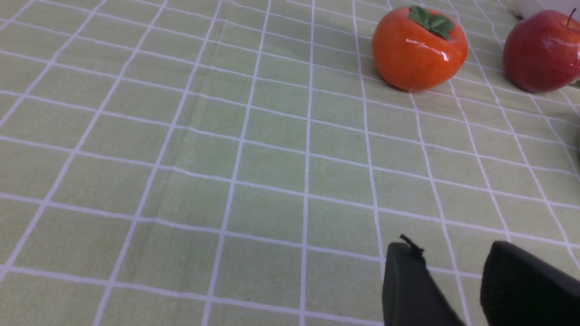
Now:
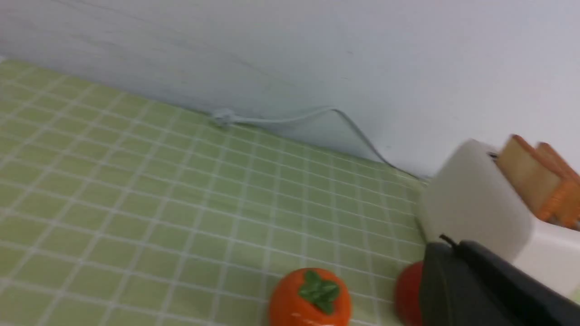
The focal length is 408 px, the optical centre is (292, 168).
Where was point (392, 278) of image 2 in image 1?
[496, 53]
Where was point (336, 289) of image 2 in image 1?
[447, 22]
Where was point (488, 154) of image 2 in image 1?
out of view
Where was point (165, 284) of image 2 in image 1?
[254, 32]
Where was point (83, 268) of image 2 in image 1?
[167, 11]
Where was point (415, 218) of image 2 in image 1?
[510, 10]
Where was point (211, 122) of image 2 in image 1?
out of view
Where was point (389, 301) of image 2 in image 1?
[494, 68]
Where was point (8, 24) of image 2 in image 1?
out of view
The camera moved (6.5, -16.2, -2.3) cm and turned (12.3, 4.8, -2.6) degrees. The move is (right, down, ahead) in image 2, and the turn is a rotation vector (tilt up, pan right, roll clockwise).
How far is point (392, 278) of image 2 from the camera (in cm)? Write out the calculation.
Match in image 1: (496, 53)
Lens distortion: small
With the camera's turn undone = (496, 53) rotated by (-12.3, -4.8, 2.6) degrees = (452, 154)
Shift in y = 154 − 278 = -124 px
Pixels from centre = 154 − 168 = -14 px
Depth = (focal length × move down − pixels from centre × move ahead) ÷ shift = (408 × (-16.2) − (-14) × (-2.3)) ÷ (-124) = (-6609.6 − 32.2) ÷ (-124) = -6641.8 ÷ (-124) = 53.6 cm
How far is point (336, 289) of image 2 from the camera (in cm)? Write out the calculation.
Match in image 1: (447, 22)
Lens distortion: small
With the camera's turn undone = (447, 22) rotated by (-12.3, -4.8, 2.6) degrees = (407, 123)
Shift in y = 123 − 289 = -166 px
Pixels from centre = 123 − 168 = -45 px
Depth = (focal length × move down − pixels from centre × move ahead) ÷ shift = (408 × (-16.2) − (-45) × (-2.3)) ÷ (-166) = (-6609.6 − 103.5) ÷ (-166) = -6713.1 ÷ (-166) = 40.4 cm
